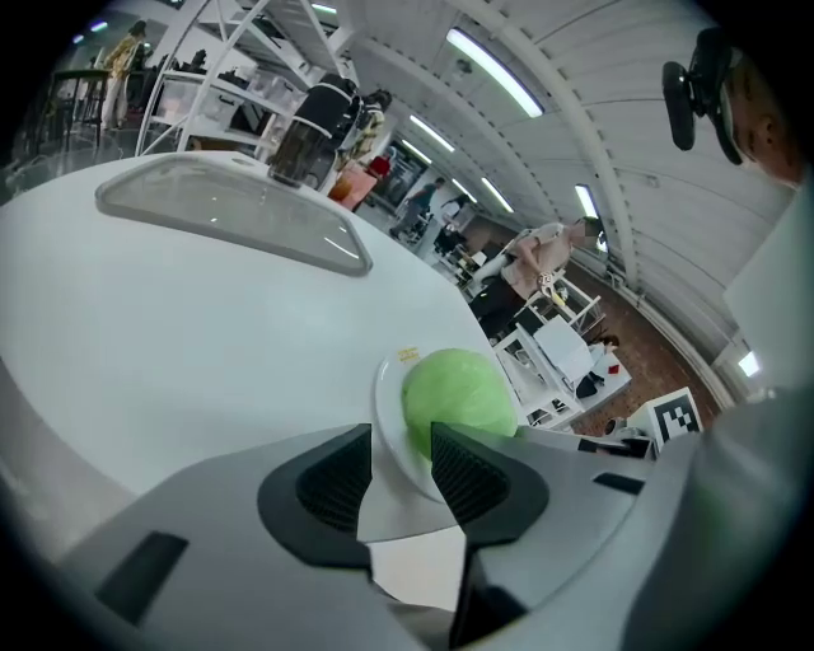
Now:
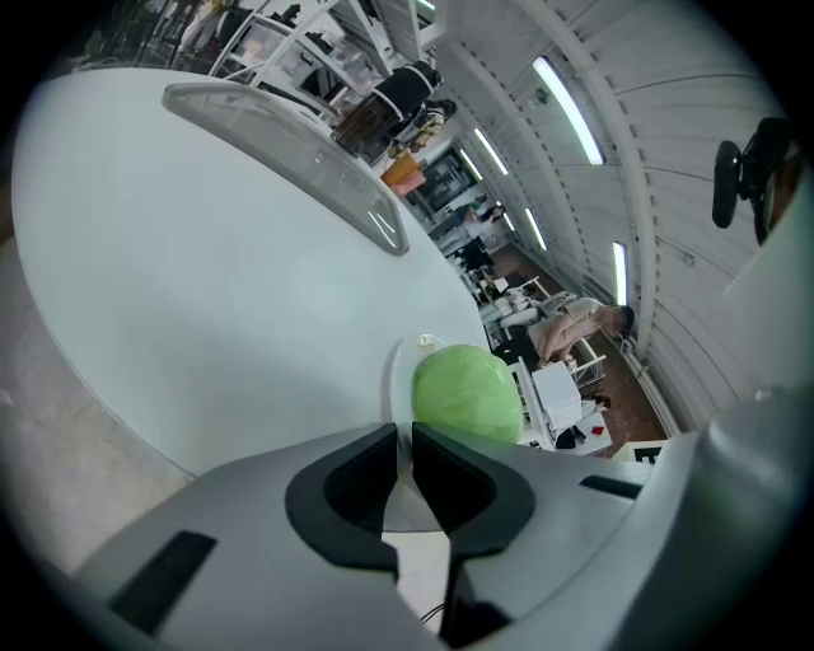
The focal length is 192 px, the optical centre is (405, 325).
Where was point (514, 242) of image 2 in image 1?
[480, 213]
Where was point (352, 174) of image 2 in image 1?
[300, 208]
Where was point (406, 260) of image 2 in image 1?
[372, 276]
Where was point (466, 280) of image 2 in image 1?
[445, 264]
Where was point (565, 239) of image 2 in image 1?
[528, 196]
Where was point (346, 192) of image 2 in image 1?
[295, 231]
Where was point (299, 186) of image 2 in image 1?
[248, 245]
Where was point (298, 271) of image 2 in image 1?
[270, 332]
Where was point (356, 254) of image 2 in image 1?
[321, 292]
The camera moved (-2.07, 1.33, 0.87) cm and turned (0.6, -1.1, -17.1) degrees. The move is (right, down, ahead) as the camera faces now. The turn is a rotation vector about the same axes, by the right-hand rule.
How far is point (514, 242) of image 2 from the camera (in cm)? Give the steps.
Same point in image 1: (480, 213)
Lens distortion: too large to triangulate
Depth ~ 537.4 cm
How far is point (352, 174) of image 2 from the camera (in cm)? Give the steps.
Same point in image 1: (300, 208)
Lens distortion: too large to triangulate
Depth ~ 26.7 cm
